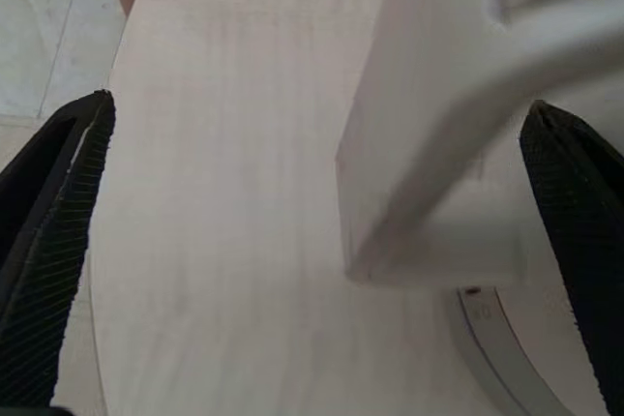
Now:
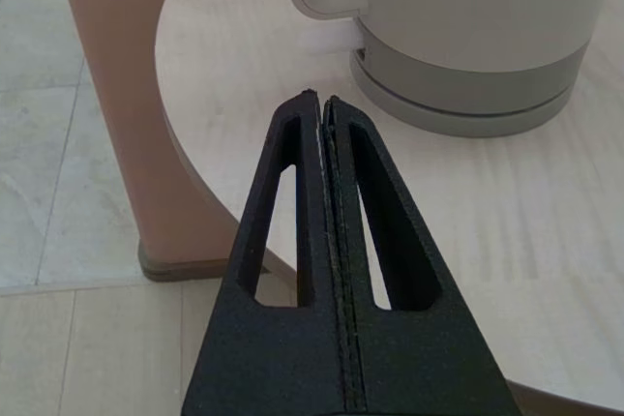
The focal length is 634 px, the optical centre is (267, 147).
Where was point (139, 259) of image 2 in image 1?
hidden
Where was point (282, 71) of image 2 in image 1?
[309, 214]
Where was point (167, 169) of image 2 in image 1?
hidden
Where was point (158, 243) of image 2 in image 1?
hidden
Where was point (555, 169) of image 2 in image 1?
out of view
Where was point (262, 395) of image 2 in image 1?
on the gripper
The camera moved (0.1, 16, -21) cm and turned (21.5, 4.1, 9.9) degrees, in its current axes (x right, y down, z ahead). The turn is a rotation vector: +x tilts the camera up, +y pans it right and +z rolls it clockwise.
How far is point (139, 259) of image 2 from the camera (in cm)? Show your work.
Match in image 1: hidden, so can't triangulate
Estimated depth ≈ 121.5 cm
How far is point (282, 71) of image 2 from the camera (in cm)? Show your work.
Match in image 1: (309, 214)
Lens distortion: small
Without the rotation = (309, 214) rotated by (-21.5, -4.1, -9.9) degrees = (300, 470)
Shift in y = 470 - 71 = 399 px
Pixels from centre = 470 - 147 = 323 px
Depth = (focal length · move down - pixels from centre · move ahead) / shift = (634 · 16 - 323 · (-21)) / 399 = (10144 - (-6783)) / 399 = 16927 / 399 = 42.4 cm
